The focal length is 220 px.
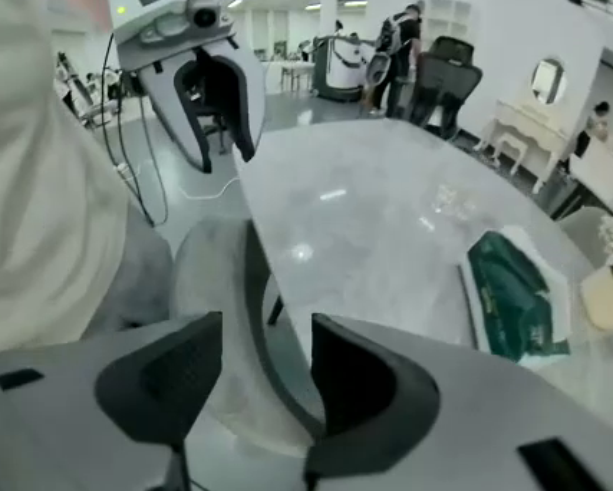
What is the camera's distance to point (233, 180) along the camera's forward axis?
1623 millimetres

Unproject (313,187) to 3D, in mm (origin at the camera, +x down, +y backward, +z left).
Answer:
(-106, -390, -15)

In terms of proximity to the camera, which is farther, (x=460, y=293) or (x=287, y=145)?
(x=287, y=145)

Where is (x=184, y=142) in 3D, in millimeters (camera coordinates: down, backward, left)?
(-73, -128, 87)

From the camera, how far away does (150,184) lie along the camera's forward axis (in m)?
1.499

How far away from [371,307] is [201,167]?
9.20 inches

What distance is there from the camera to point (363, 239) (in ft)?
1.061

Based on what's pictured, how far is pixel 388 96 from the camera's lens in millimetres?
2599

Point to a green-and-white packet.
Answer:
(511, 299)

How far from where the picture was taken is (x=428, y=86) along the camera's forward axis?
4.430ft

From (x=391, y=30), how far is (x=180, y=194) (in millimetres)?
3133

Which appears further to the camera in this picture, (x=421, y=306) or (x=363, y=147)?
(x=363, y=147)

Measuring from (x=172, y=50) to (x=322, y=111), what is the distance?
3.442 metres

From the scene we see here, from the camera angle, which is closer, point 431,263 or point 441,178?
point 431,263

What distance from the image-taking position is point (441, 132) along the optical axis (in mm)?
1563

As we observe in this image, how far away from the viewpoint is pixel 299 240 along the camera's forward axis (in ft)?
1.016

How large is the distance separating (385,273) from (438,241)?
12.3 cm

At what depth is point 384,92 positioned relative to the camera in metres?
2.762
